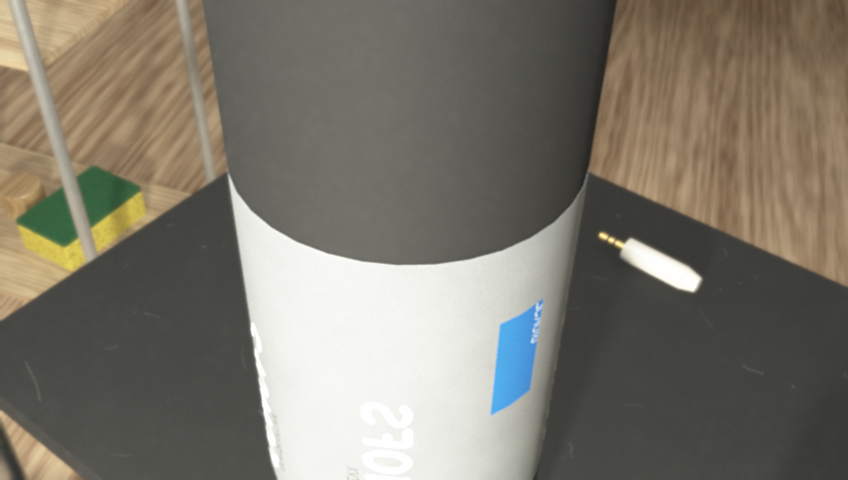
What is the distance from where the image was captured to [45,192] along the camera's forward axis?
3.068 feet

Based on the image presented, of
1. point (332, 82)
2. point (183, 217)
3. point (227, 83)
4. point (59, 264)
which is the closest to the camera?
point (332, 82)

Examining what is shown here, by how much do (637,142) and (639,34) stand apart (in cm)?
23.3

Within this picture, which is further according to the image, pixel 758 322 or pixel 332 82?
pixel 758 322

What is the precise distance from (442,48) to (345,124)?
2.5 cm

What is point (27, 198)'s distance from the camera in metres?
0.889

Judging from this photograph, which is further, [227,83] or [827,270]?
[827,270]

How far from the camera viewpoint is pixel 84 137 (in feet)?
3.330

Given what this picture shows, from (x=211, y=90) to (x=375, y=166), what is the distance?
37.21 inches

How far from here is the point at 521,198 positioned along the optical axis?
0.197m

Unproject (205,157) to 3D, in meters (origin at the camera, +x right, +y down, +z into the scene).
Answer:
(-0.204, -0.077, 0.890)

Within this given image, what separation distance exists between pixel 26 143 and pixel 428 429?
0.887 metres

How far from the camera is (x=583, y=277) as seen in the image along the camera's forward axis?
0.421 metres

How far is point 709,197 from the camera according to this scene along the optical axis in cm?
95.9

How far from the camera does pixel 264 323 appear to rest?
238mm

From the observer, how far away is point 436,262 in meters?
0.200

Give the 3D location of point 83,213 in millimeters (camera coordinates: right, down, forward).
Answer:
(-258, -20, 724)
